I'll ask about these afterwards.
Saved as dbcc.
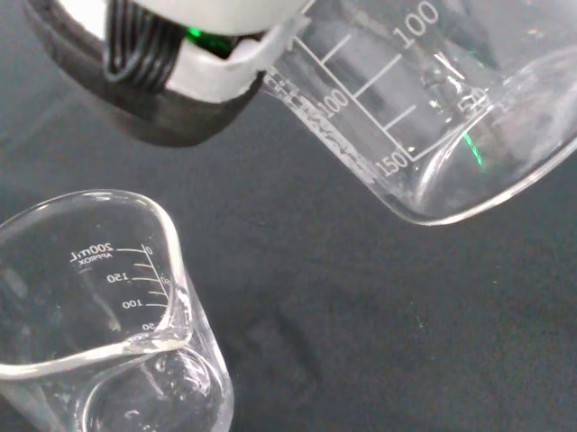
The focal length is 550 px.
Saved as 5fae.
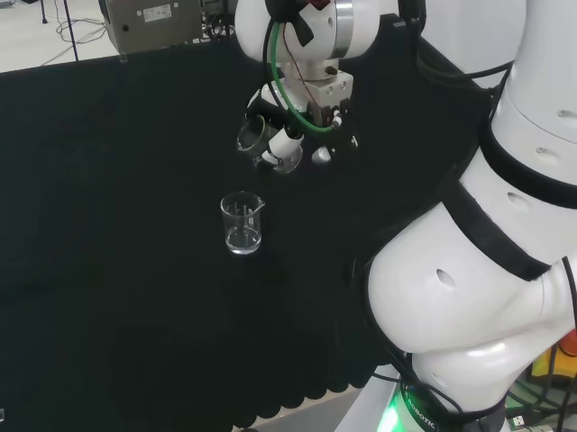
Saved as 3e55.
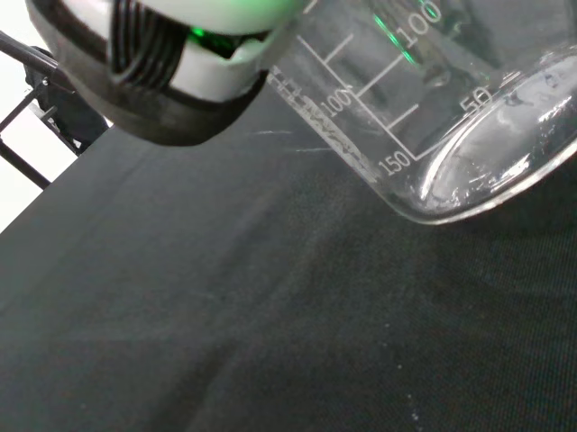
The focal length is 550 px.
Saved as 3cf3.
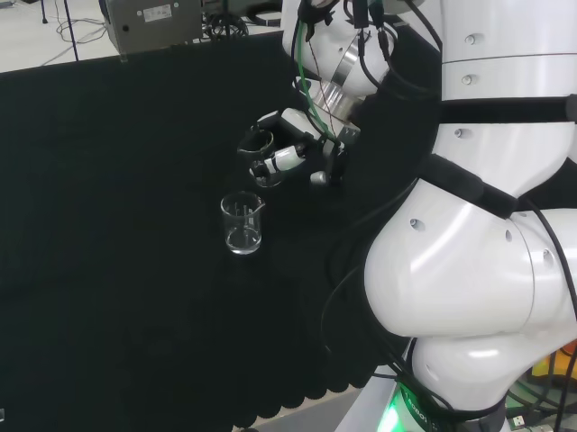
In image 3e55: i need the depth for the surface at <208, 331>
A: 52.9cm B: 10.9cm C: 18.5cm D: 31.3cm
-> C
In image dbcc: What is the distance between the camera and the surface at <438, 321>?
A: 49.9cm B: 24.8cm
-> B
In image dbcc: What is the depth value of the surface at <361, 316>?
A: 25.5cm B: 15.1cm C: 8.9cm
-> A
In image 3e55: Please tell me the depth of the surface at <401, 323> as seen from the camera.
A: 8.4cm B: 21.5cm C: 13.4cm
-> C
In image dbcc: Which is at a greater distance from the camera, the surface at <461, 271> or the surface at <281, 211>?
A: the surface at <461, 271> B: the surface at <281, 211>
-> B
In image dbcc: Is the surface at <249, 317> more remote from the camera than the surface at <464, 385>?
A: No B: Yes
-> B
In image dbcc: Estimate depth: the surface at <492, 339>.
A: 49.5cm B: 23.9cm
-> B
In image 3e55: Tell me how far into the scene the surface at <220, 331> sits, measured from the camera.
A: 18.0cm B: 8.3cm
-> A
